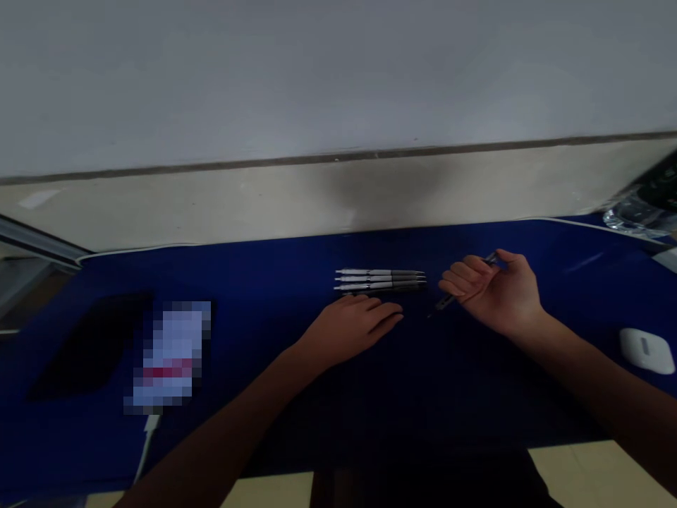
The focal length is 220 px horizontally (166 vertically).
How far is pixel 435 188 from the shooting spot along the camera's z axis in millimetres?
359

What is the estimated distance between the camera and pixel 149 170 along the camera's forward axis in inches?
13.48

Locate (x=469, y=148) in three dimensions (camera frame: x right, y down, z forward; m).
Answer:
(0.184, -0.195, 0.280)

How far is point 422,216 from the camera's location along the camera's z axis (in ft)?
1.31

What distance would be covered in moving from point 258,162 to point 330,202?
13.0cm

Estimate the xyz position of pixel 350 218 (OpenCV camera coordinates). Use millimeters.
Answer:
(26, -88, 416)

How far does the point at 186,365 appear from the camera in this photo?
1.075 feet

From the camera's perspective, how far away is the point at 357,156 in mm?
300

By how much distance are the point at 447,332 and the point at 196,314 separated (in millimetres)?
380

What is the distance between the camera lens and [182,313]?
15.55 inches

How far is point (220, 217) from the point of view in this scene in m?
0.43

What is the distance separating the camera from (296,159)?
31.2 cm

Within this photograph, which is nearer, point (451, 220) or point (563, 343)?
point (563, 343)

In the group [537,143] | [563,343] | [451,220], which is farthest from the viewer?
[451,220]

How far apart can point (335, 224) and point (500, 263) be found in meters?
0.29

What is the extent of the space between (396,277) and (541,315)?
0.625ft

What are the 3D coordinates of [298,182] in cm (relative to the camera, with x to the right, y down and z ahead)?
(-6.2, -15.5, 37.6)

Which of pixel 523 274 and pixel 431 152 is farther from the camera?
pixel 431 152

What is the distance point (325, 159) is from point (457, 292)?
29.0 centimetres

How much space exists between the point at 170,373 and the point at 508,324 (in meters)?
0.43

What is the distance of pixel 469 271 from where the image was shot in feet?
0.81

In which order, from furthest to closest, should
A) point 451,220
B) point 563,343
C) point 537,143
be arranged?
point 451,220, point 537,143, point 563,343
